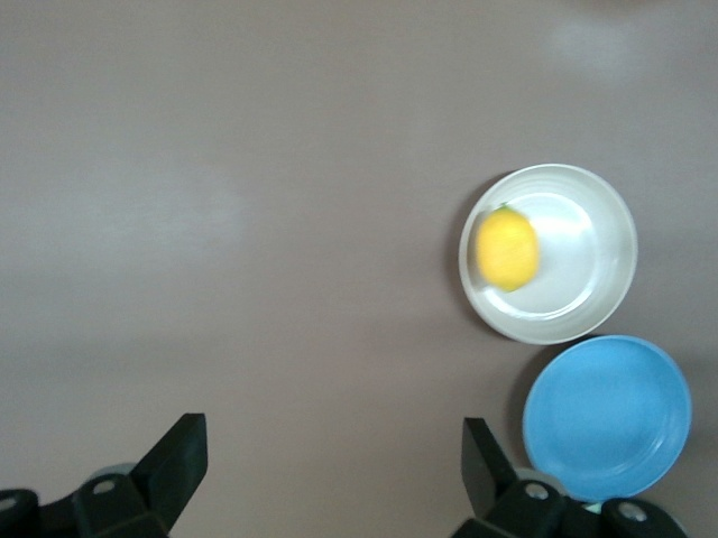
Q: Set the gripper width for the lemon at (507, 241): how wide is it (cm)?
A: 6.2
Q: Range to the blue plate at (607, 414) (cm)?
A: 51.0
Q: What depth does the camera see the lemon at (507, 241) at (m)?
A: 0.432
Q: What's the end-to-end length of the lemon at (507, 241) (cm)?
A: 8.7
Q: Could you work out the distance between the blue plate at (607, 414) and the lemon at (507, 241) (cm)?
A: 25.8
